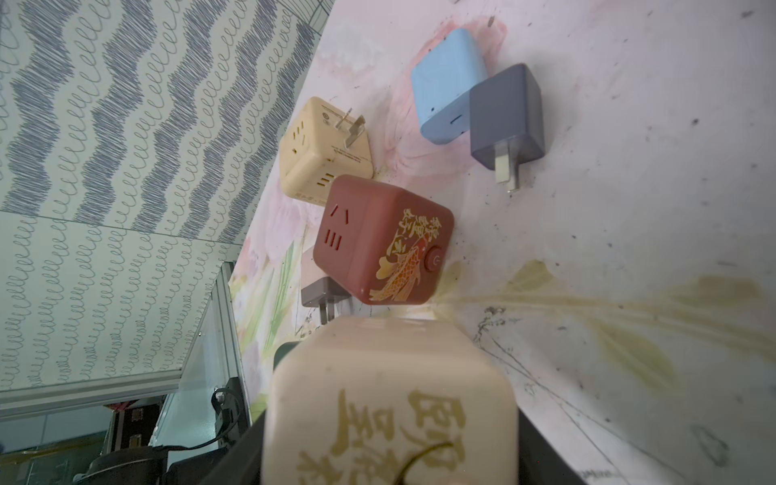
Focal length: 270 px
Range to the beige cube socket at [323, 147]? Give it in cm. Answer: about 19.4 centimeters
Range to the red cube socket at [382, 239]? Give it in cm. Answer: about 12.9 centimeters
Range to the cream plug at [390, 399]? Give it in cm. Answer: about 5.8 centimeters
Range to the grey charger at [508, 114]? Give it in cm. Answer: about 12.2 centimeters
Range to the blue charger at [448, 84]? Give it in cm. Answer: about 15.1 centimeters
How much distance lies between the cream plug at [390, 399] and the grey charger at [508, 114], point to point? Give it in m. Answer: about 0.119 meters
